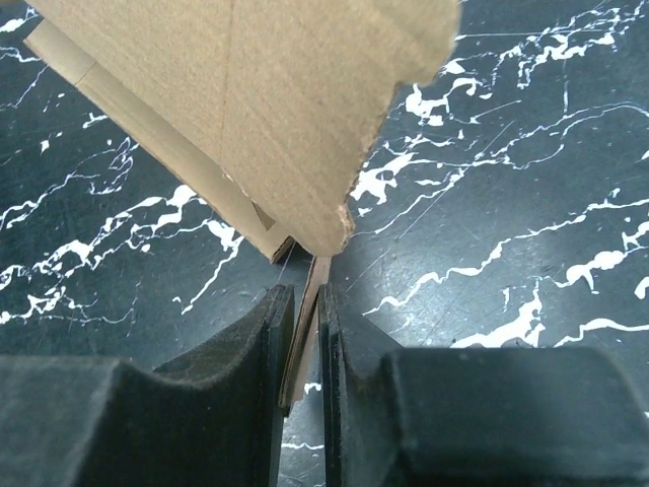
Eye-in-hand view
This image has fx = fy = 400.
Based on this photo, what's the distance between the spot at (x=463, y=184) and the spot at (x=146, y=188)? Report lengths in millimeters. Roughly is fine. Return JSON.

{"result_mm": 176}

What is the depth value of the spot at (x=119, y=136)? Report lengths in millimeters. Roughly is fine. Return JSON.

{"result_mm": 238}

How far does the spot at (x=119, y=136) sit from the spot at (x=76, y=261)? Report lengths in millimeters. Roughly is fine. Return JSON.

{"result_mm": 78}

